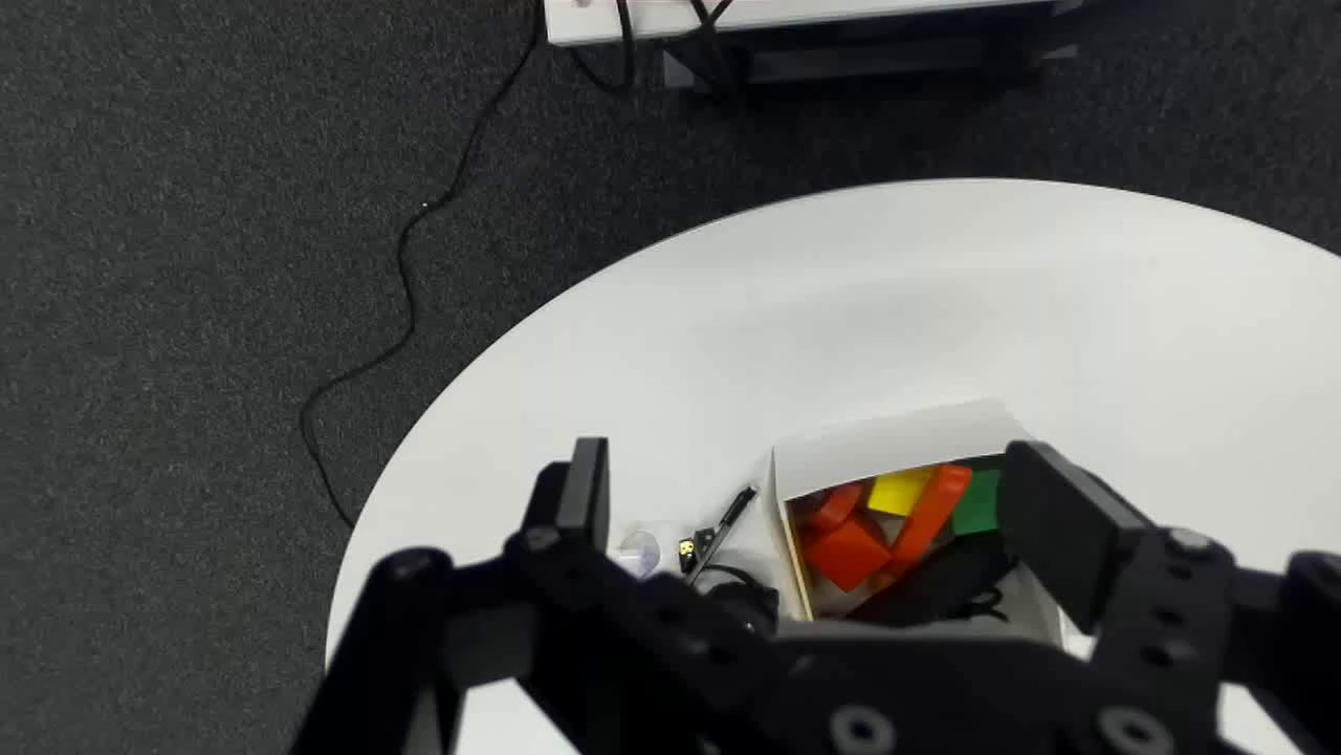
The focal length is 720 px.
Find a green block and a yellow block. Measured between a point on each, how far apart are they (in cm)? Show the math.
Green block: at (975, 510), depth ~ 53.9 cm
Yellow block: at (896, 489), depth ~ 54.3 cm
Offset in the image plane ~ 6.1 cm
Depth offset = 54.3 - 53.9 = 0.4 cm
Total distance = sqrt(offset in the image plane**2 + depth offset**2) = sqrt(6.1**2 + 0.4**2) = 6.1 cm
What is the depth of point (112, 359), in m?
1.54
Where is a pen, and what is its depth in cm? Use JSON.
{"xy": [747, 494], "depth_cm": 61.1}
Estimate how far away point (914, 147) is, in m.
1.19
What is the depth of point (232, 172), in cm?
136.6
